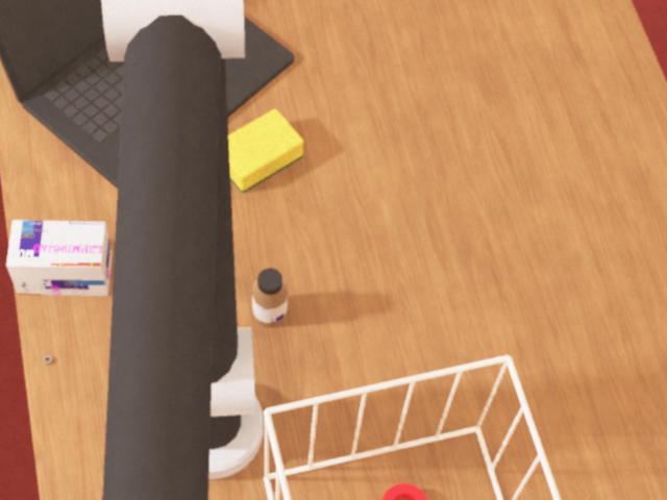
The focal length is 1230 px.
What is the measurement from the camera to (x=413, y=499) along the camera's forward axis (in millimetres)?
1438

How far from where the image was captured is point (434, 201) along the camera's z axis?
164.6 cm

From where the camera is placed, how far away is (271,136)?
1634 millimetres

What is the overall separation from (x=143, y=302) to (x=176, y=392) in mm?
65

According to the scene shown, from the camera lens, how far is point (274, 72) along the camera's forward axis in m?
1.720

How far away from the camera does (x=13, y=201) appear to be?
161.4cm

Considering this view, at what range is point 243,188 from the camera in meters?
1.625

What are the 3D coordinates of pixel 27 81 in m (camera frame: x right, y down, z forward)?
(-0.412, -0.227, 1.662)

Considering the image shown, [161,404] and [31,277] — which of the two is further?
[31,277]

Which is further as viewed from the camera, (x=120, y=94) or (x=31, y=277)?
(x=120, y=94)

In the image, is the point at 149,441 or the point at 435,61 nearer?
the point at 149,441

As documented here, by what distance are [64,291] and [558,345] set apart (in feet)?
2.057

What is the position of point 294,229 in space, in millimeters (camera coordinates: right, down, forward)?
(-51, -27, 1615)

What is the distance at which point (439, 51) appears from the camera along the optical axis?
5.799ft

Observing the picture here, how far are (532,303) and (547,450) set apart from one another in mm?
199

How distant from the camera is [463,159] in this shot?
168.1 centimetres

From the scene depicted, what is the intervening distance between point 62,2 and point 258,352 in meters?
0.538
